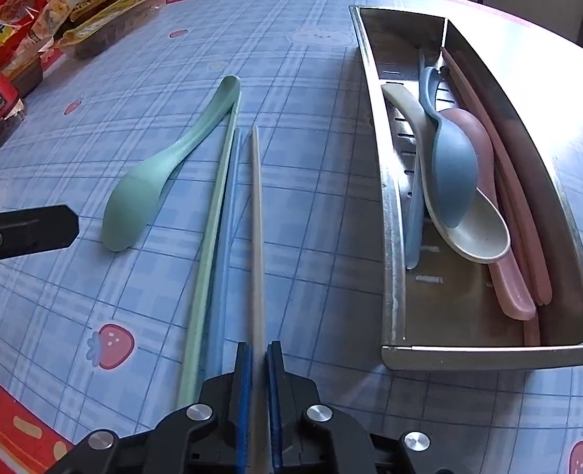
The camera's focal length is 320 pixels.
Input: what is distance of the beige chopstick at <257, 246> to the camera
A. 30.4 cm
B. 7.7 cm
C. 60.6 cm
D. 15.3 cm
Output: D.
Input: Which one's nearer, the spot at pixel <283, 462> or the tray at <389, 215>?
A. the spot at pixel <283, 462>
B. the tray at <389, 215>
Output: A.
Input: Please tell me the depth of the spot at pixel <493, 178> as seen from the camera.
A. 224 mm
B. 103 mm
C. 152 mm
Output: C.
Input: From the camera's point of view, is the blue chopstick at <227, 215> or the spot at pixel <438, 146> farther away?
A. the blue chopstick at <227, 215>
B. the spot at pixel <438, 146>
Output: A.
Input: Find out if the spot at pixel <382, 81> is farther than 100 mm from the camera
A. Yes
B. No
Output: A.
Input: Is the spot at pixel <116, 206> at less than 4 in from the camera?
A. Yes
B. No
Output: B.
